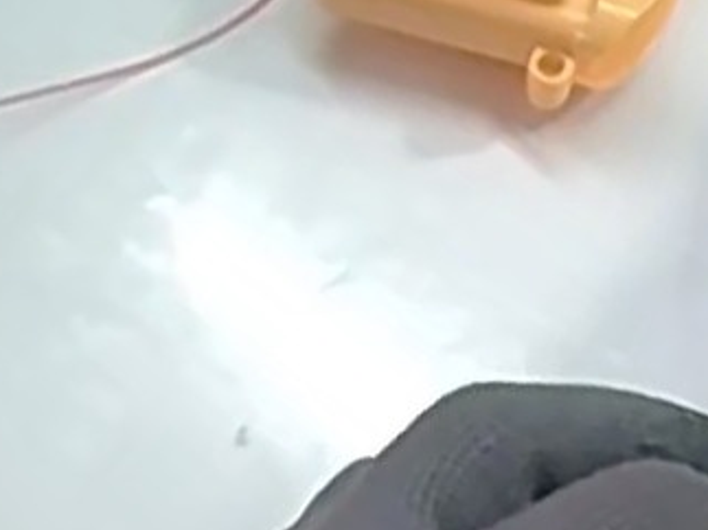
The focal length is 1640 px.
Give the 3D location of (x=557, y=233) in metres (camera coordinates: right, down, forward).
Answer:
(0.039, -0.006, 0.311)

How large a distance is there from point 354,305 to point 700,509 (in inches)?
5.34

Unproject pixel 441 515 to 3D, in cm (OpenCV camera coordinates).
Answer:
(1.0, 2.9, 19.4)

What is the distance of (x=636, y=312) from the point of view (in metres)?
0.30

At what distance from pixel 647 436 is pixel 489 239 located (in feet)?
0.38

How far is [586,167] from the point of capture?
0.32 m

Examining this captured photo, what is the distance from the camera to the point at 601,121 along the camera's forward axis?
1.056ft

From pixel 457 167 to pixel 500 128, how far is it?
0.48 inches

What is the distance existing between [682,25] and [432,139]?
0.06m

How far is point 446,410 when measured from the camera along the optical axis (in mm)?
204

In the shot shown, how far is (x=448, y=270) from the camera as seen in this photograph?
309 mm

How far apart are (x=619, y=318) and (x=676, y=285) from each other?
0.01 m

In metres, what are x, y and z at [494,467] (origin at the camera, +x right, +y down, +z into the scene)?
(0.017, 0.024, 0.197)

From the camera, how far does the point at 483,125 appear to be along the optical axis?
31.9cm

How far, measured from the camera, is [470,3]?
305 mm

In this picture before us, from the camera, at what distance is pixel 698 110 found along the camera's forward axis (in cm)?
32.2

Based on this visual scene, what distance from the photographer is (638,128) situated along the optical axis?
32.1 cm

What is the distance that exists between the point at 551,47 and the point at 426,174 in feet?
0.12
